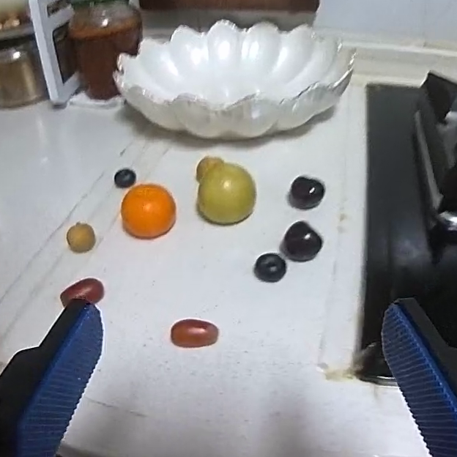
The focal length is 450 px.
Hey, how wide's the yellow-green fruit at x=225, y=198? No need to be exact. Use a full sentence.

The yellow-green fruit at x=225, y=198 is approximately 5 centimetres in width.

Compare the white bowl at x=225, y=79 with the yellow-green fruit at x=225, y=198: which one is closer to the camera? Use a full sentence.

Between the white bowl at x=225, y=79 and the yellow-green fruit at x=225, y=198, the lens is nearest to the yellow-green fruit.

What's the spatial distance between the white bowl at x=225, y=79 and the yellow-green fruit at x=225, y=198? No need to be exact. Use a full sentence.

The real-world distance between the white bowl at x=225, y=79 and the yellow-green fruit at x=225, y=198 is approximately 30 centimetres.

